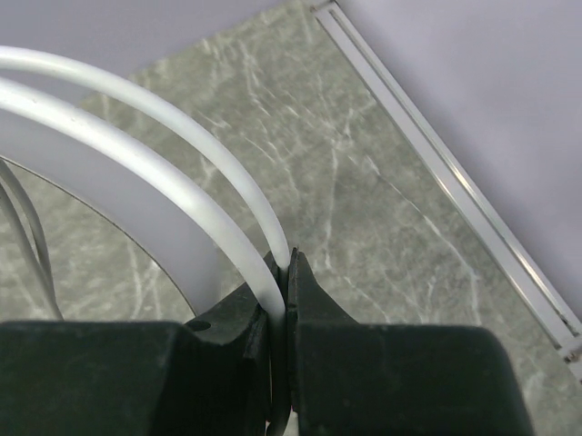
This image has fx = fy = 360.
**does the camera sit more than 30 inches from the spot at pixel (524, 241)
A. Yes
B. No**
B

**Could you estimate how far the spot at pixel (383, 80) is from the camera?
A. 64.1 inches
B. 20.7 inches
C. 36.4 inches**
B

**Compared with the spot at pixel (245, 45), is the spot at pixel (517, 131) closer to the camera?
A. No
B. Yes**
B

